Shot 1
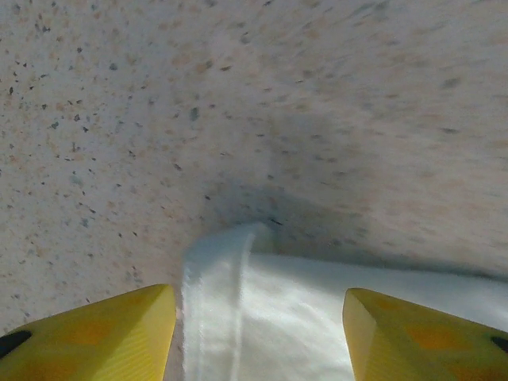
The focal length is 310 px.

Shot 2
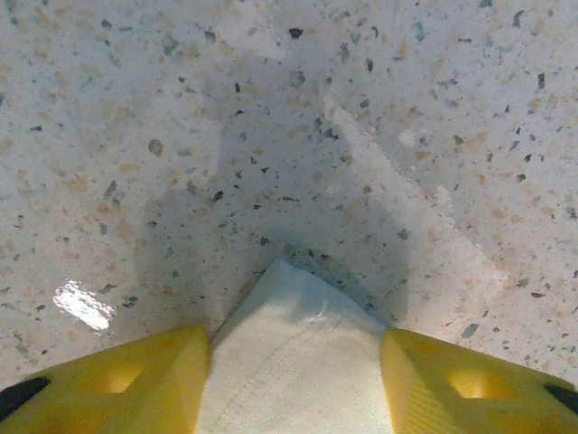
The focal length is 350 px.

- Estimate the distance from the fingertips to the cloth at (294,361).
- 0.4cm
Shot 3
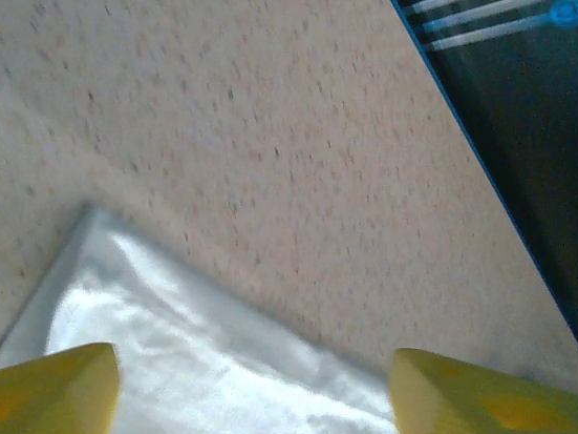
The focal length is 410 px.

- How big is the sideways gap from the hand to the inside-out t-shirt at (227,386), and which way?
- 1.5cm to the left
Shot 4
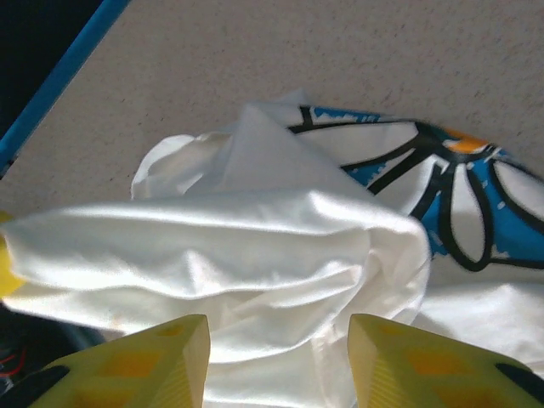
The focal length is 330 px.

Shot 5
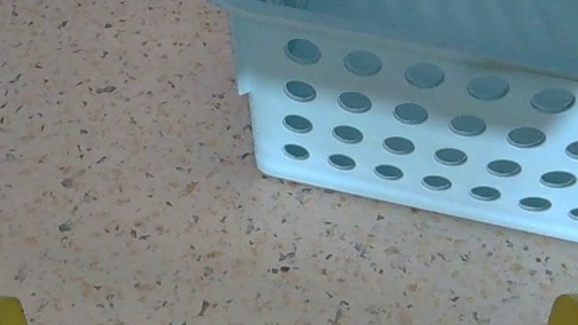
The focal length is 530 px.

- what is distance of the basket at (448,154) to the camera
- 14.7cm
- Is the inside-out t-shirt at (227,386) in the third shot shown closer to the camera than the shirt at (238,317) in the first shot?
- no
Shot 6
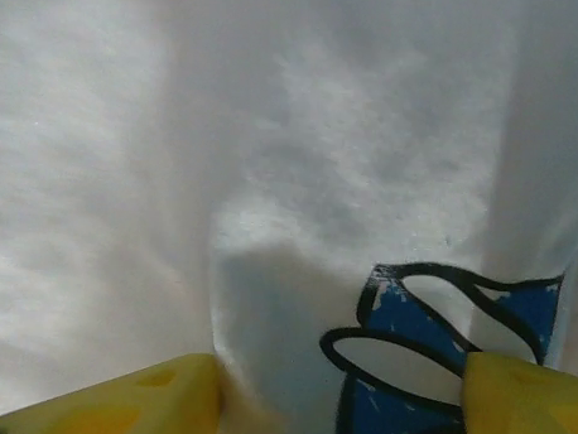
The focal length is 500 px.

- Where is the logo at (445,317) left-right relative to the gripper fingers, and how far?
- 2.0cm to the right
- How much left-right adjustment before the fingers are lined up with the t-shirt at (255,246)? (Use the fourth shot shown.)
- 1.1cm to the left
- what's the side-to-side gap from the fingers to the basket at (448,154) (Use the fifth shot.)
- 4.7cm to the right
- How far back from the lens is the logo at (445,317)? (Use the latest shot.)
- 9.6cm
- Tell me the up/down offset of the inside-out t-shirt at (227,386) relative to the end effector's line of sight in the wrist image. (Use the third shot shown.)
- 12.6cm down
